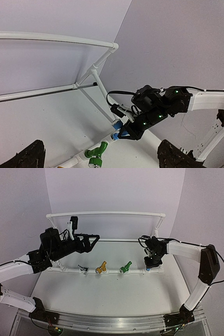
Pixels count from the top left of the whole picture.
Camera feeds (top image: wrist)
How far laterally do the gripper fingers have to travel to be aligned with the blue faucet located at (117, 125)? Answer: Right: 5.3 cm
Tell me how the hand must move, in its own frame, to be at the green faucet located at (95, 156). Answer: Left: 2.1 cm; down: 26.0 cm; forward: 15.3 cm
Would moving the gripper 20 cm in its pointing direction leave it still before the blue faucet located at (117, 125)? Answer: Yes
